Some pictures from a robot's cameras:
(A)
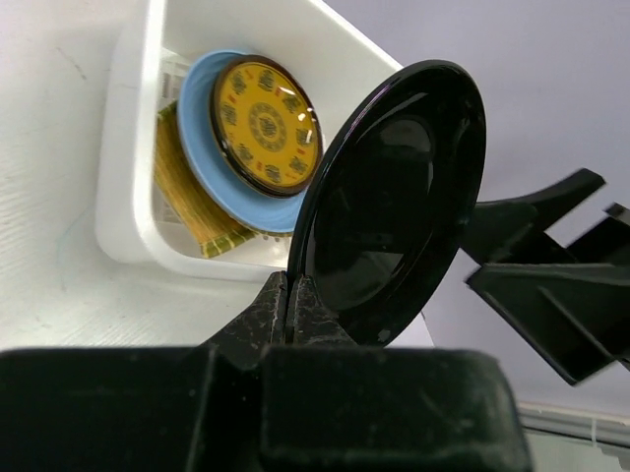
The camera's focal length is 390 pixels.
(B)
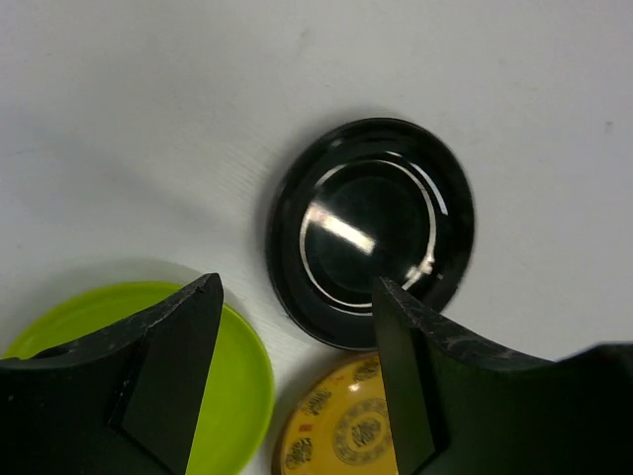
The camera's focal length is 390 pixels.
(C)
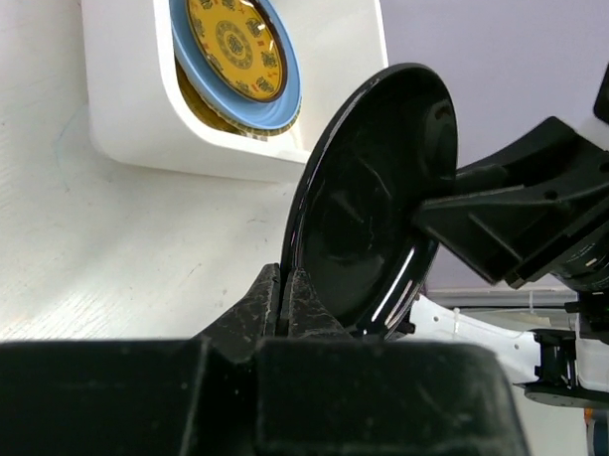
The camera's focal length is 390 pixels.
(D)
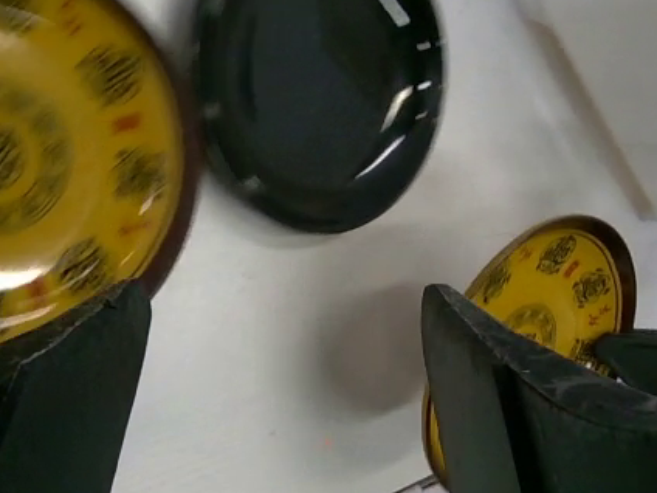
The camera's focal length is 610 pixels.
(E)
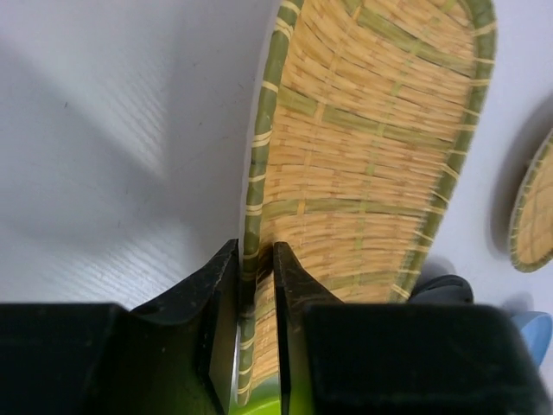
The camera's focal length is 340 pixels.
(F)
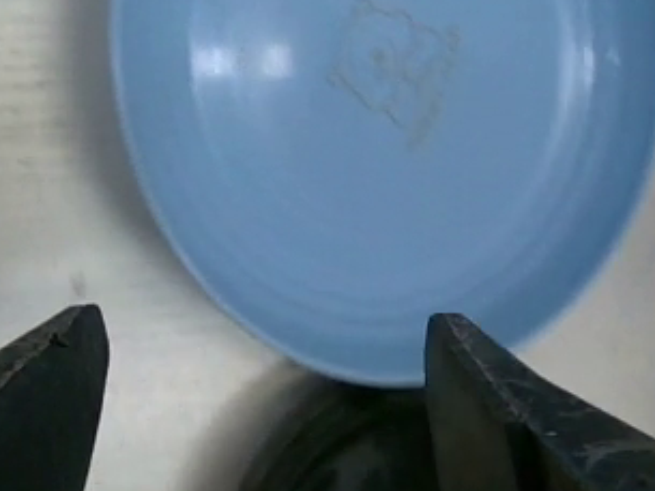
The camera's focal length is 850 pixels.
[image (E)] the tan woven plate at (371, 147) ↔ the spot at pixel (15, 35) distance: 15.7 cm
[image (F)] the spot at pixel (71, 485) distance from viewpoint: 12.5 cm
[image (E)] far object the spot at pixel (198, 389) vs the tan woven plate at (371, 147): the tan woven plate at (371, 147)
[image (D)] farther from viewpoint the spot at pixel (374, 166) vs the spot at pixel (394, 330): the spot at pixel (394, 330)
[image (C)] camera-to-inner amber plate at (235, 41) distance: 42.8 cm
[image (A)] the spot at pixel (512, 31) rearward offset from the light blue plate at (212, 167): 8.5 cm
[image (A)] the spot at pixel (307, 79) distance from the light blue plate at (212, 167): 19.1 cm
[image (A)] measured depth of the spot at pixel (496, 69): 46.6 cm
